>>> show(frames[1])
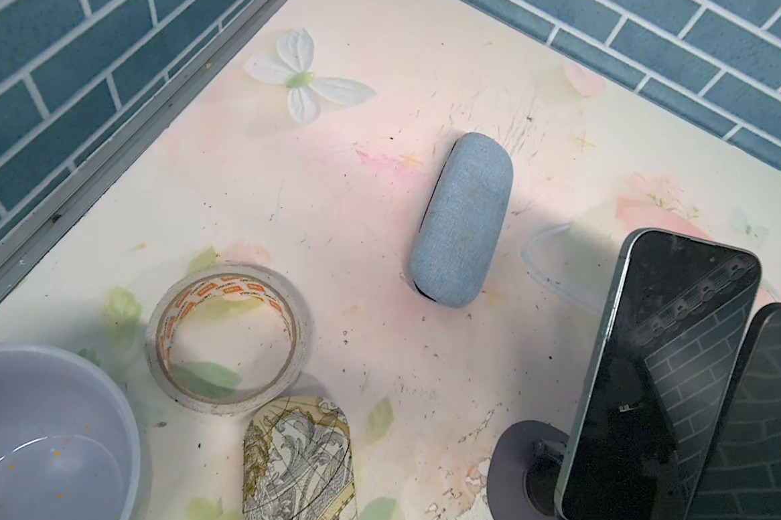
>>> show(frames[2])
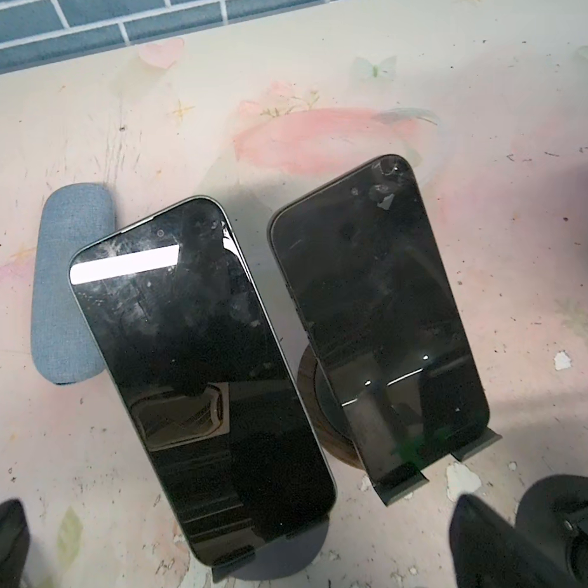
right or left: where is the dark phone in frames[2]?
Left.
